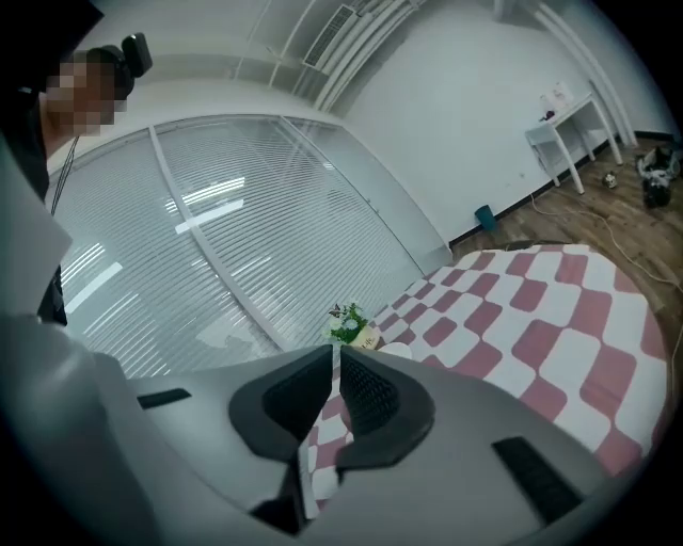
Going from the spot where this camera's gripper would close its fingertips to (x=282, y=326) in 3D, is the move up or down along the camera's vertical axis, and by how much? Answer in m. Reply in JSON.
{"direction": "down", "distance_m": 0.156}

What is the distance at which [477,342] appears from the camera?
9.03 inches

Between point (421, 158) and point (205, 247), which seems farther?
point (421, 158)

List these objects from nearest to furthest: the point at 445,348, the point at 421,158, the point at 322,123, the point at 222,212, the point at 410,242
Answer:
the point at 445,348, the point at 222,212, the point at 410,242, the point at 322,123, the point at 421,158

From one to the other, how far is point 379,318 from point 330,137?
1765 mm

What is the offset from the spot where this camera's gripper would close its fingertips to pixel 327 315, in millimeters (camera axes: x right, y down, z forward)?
(-47, 149, 536)

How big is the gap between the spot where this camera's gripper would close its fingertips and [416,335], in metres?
0.368

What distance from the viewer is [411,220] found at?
5.146ft

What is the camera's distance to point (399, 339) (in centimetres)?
41.9

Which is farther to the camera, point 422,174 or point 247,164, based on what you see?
point 422,174

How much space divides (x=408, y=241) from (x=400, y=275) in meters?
0.413

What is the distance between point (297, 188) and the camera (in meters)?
0.843

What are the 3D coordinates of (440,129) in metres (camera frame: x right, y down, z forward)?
(1.217, -1.664, 1.426)

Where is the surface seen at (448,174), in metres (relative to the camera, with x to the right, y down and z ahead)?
(1.371, -1.159, 1.657)

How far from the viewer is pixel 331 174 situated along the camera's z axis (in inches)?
42.89

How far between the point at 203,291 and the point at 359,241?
0.788 metres

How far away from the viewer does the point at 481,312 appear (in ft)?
0.889

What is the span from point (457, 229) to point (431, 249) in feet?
2.637

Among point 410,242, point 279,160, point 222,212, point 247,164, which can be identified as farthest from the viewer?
point 410,242

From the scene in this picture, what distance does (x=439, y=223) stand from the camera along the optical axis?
79.56 inches

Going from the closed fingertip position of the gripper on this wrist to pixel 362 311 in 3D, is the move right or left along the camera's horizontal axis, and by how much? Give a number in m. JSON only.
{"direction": "right", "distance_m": 0.076}

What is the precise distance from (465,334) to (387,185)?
68.60 inches

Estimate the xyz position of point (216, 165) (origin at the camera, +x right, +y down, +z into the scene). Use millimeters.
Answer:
(-614, -495, 604)

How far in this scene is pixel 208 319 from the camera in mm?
408

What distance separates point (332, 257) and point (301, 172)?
23.78 inches

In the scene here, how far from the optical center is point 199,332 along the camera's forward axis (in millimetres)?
378

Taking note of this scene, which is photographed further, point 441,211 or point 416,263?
point 441,211
